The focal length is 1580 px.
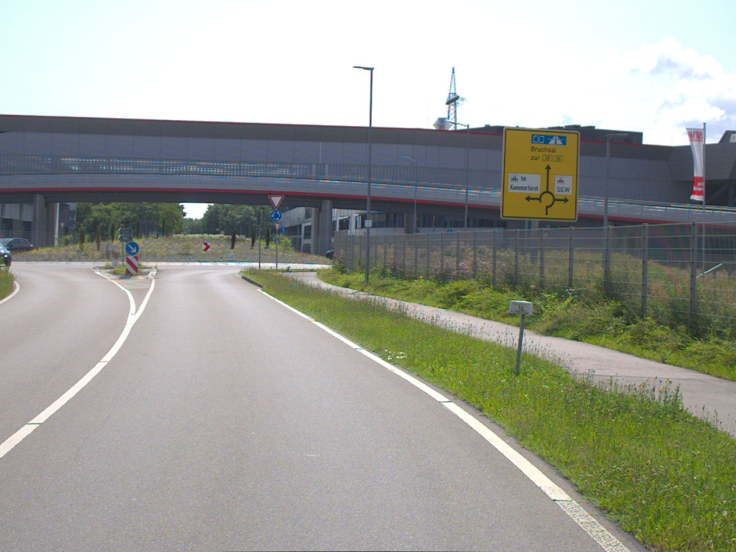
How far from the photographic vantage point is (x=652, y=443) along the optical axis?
38.7 feet

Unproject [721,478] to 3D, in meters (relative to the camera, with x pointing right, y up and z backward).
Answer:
(2.25, -1.28, -10.08)

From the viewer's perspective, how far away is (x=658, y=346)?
81.6ft

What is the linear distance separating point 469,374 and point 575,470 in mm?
6151

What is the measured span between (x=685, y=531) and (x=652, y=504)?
766 millimetres

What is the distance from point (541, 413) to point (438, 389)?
277 centimetres

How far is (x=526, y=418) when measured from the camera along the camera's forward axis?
13.3 meters

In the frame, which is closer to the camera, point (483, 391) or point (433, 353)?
point (483, 391)

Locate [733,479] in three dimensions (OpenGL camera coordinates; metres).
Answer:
(2.32, -1.28, -10.07)

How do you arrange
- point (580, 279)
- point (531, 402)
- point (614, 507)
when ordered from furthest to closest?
point (580, 279) > point (531, 402) > point (614, 507)

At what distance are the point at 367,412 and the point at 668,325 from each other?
12131 mm

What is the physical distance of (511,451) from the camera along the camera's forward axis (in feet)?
38.1

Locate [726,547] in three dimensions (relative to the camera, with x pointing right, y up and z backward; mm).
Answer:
(1739, -1308, -7684)

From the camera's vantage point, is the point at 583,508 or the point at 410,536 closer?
the point at 410,536

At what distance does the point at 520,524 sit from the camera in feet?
28.8

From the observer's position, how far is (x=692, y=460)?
10.9 metres

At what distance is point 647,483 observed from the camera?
30.6 ft

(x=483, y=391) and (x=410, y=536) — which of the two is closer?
(x=410, y=536)

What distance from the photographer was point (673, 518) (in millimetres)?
8392

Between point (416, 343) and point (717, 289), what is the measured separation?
16.9 ft

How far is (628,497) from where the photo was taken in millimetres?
9118

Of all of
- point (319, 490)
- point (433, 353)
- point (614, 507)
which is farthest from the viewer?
point (433, 353)

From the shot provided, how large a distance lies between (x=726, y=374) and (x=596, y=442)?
31.1 ft
